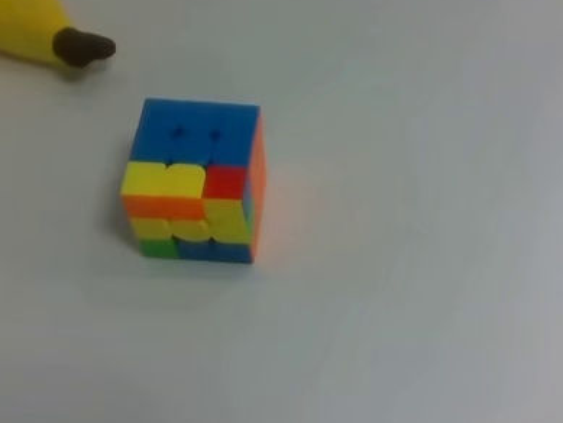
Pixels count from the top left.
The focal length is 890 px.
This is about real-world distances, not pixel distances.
Let me check the distance from point (252, 84) to point (420, 416). Answer: approx 9.0 inches
nearer the camera? point (102, 190) or point (86, 399) Answer: Point (86, 399) is the nearer one.
Is point (420, 416) more in the foreground than point (252, 84)? Reply YES or NO. Answer: YES.
How far from point (102, 190) is point (350, 294)? Answer: Just about 5.8 inches.
Tell me the distance between the camera and point (392, 296). Answer: The depth is 16.8 inches.
Kindly provide the distance between point (392, 296) and point (86, 399). Answer: Around 5.9 inches, point to point.
Estimate depth: point (350, 294). Answer: Approximately 16.9 inches.
Along the viewing direction, how far away is point (62, 219)? Answer: Maybe 18.4 inches.
